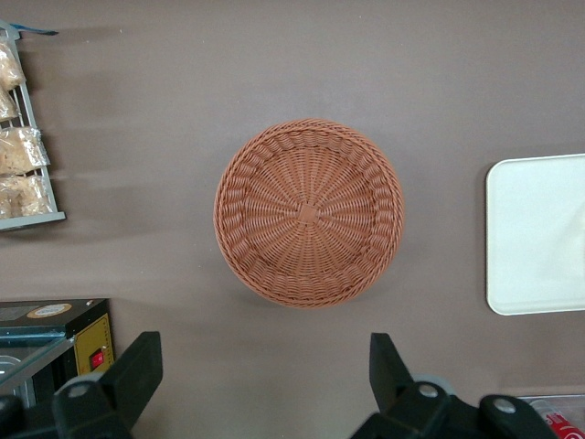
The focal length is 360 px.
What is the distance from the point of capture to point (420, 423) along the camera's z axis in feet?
0.294

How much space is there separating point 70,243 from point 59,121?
21.0cm

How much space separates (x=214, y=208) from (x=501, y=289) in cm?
50.4

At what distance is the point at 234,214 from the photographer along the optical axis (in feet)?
1.886

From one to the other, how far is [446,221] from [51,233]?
685 millimetres

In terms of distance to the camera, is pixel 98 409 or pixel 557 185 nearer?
pixel 98 409

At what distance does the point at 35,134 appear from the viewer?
0.565 m

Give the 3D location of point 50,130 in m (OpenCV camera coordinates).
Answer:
(-0.413, -0.159, 0.595)

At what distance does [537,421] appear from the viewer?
9.1cm

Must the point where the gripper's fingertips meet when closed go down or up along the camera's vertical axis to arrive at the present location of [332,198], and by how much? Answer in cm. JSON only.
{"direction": "up", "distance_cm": 9.6}

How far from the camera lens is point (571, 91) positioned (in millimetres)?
563

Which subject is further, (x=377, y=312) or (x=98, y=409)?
(x=377, y=312)

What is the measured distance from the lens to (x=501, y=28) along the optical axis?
1.818 feet

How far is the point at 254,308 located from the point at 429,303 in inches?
12.07

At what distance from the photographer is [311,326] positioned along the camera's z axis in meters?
0.630

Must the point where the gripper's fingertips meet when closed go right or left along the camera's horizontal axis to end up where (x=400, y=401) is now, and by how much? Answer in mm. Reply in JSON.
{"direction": "right", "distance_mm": 42}

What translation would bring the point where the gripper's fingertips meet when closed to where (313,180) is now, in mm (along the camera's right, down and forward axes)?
(42, -124, 417)

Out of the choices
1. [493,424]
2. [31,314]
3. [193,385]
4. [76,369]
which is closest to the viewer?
[493,424]

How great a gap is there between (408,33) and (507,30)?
155mm

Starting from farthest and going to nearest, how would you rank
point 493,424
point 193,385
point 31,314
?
point 193,385, point 31,314, point 493,424

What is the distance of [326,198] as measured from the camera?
0.584 meters

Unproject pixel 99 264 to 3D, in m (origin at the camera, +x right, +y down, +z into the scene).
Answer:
(-0.347, 0.072, 0.625)

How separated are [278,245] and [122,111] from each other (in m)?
0.342

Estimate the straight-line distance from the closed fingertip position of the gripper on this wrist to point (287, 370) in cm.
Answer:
52.5

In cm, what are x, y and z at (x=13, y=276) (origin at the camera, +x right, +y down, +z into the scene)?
(-50.5, 9.4, 63.2)

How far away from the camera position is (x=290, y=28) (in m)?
0.562

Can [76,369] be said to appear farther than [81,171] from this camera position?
No
